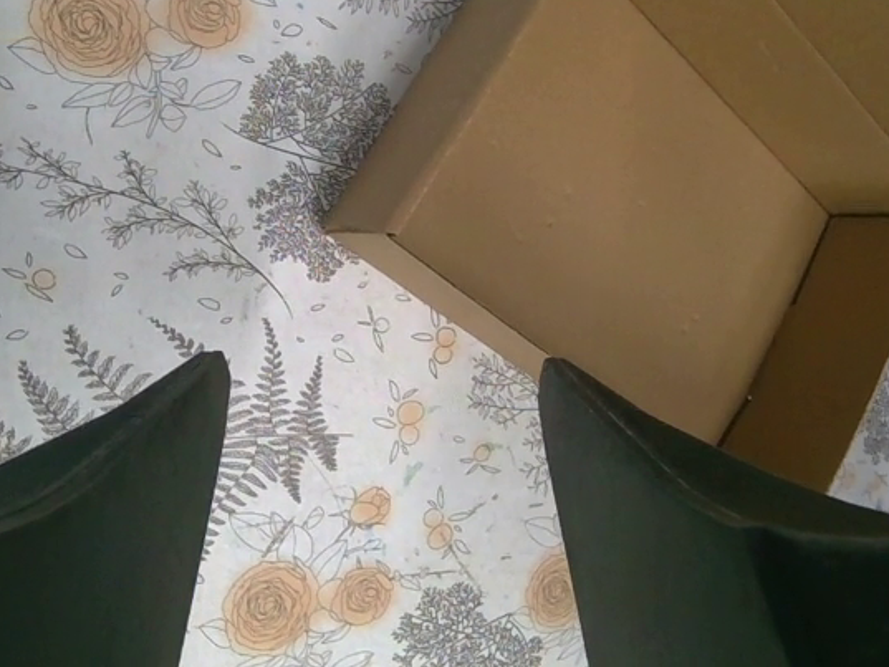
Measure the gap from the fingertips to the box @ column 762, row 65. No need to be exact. About 282 millimetres from the box.
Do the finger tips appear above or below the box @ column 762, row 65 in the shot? In the shot, the finger tips are below the box @ column 762, row 65.
